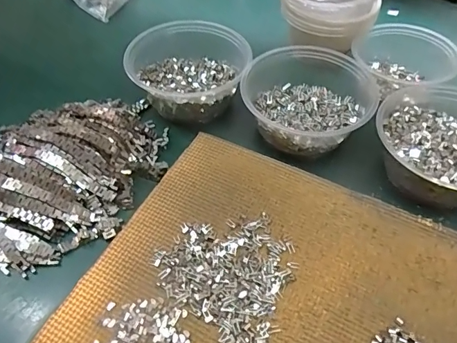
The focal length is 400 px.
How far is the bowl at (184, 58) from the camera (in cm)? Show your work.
Edge pixels: (122, 59), (252, 59)
Actual size ≈ 14.7 cm
Size in the image = 252 − 122 = 130 px
Distance = focal length × actual size ÷ size in the image = 400 × 14.7 ÷ 130 = 45.2 cm
